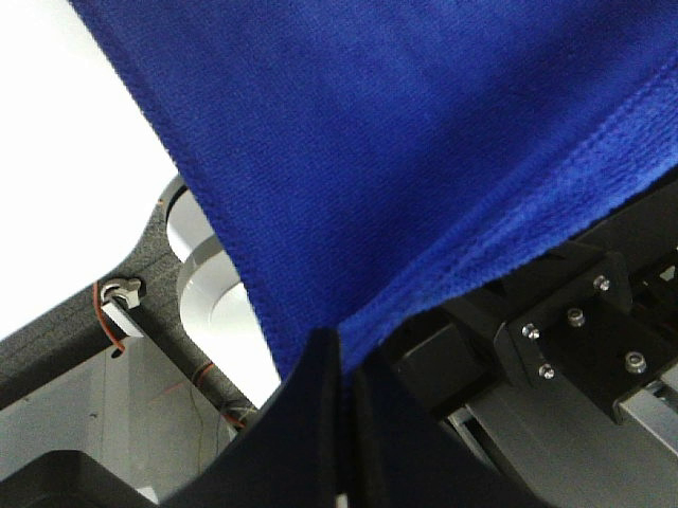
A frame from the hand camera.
estimated depth of the point at (635, 360): 27.4 cm.
the point at (159, 195) depth (from camera): 23.6 cm.
the point at (59, 157) depth: 21.4 cm.
the point at (372, 488) z-depth: 6.3 cm.
nearest pick (the point at (583, 298), the point at (41, 295)): The point at (41, 295).
the point at (364, 333) distance from viewpoint: 10.8 cm.
